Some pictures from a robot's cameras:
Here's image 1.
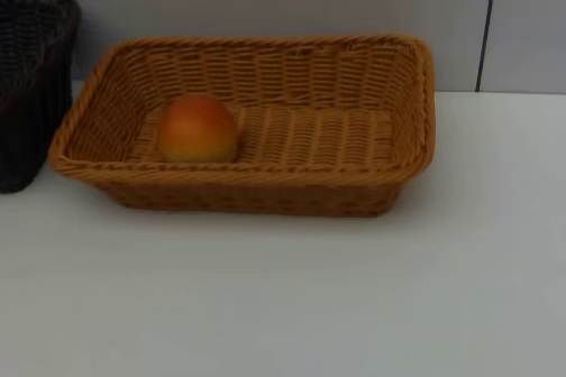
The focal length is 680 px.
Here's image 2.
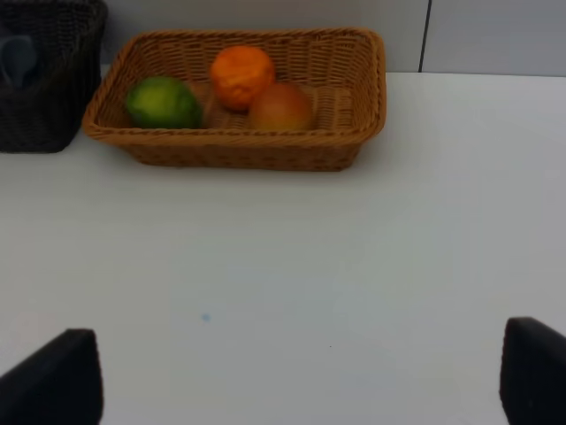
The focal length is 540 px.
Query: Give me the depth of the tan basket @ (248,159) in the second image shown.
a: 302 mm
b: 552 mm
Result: b
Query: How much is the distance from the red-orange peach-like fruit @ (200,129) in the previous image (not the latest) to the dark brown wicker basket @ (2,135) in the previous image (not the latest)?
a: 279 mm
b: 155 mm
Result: b
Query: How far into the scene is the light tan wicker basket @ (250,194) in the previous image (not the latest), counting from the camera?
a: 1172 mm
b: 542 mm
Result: b
